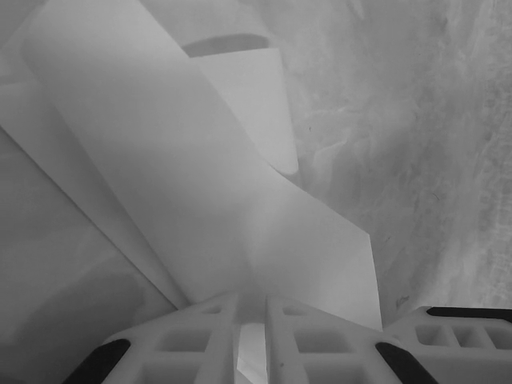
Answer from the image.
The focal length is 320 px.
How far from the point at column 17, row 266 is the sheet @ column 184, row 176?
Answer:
A straight line from the sheet @ column 184, row 176 to the point at column 17, row 266 would be 1.5 inches long.
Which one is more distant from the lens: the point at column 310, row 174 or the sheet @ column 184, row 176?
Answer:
Between the point at column 310, row 174 and the sheet @ column 184, row 176, the one lying at greater depth is the point at column 310, row 174.
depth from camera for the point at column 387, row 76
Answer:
From where the picture was taken, the point at column 387, row 76 is about 5.5 inches away.
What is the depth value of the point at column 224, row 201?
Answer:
Measured from the camera, the point at column 224, row 201 is 3.4 inches away.
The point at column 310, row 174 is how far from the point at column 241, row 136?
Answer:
Measured in 3D, the distance from the point at column 241, row 136 to the point at column 310, row 174 is 1.5 inches.
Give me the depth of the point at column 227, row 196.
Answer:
The distance between the lens and the point at column 227, row 196 is 3.4 inches.
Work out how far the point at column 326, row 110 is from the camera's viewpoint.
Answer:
In this image, the depth of the point at column 326, row 110 is roughly 4.6 inches.
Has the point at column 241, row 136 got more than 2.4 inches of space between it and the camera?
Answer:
Yes
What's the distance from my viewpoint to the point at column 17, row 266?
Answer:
The z-distance from the camera to the point at column 17, row 266 is 2.4 inches.
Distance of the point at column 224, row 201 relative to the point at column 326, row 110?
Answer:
distance from the point at column 326, row 110 to the point at column 224, row 201 is roughly 2.2 inches
